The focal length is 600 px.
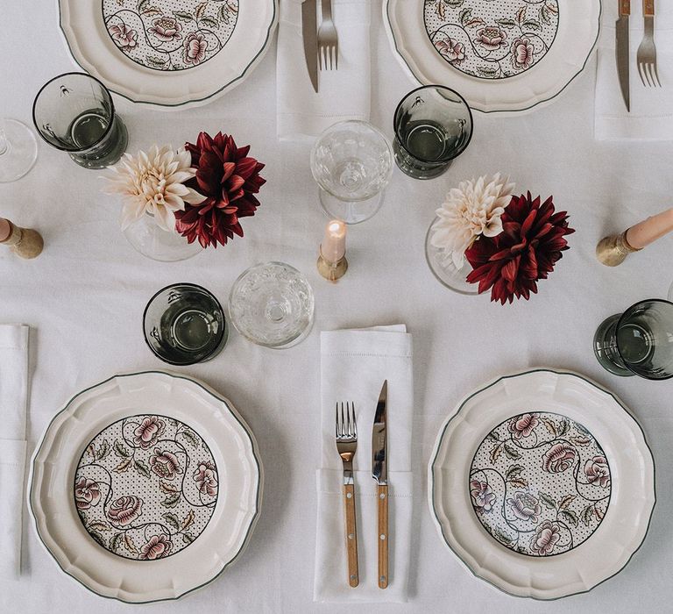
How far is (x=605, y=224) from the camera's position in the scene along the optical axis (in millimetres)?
974

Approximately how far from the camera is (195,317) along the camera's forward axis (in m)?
0.94

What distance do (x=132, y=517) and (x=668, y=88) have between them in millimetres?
1080

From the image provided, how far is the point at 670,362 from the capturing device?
91cm

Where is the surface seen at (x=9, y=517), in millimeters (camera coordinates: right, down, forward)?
(-488, 314, 895)

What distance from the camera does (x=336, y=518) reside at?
3.00 ft

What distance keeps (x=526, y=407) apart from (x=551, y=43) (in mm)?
587

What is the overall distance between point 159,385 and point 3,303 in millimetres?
287

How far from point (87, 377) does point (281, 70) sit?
1.88 feet

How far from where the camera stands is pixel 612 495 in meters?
0.92

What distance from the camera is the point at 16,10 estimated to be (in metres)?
0.98

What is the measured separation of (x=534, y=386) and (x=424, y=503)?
0.81 ft

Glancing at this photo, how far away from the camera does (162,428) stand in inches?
35.5

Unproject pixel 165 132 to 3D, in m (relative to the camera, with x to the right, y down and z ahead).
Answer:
(-0.28, -0.28, 0.97)

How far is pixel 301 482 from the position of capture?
3.05 feet

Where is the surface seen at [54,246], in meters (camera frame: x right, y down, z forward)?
(-0.44, -0.10, 0.95)

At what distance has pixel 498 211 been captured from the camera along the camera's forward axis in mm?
779

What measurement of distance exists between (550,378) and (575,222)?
26 cm
